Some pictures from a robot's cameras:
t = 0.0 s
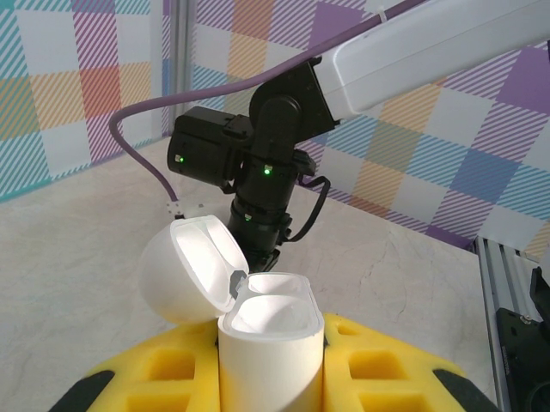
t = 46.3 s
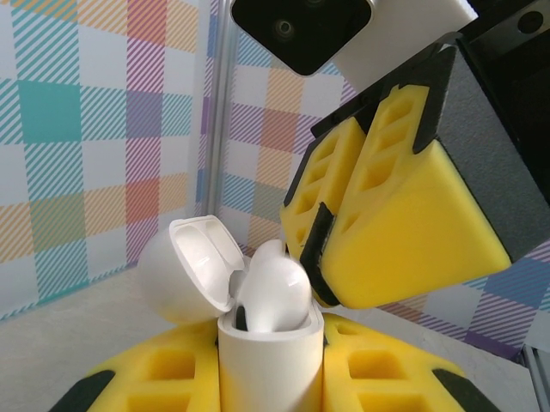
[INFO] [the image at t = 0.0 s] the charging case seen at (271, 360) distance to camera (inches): 2
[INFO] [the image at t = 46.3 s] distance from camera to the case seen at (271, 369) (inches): 2
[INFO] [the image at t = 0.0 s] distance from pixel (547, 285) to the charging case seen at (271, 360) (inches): 17
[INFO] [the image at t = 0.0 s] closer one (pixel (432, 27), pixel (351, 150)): pixel (432, 27)
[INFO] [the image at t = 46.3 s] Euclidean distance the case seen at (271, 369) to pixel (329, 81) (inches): 28
